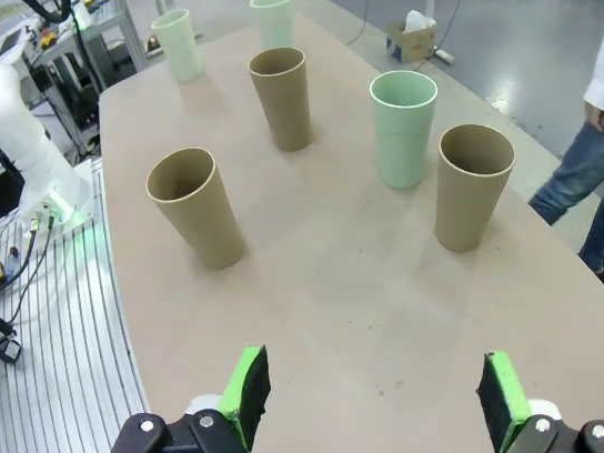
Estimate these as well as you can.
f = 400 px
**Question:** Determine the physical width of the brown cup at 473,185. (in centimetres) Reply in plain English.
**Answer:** Edge to edge, the brown cup at 473,185 spans 7.5 centimetres.

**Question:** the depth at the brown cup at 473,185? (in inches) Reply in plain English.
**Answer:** The depth of the brown cup at 473,185 is 15.9 inches.

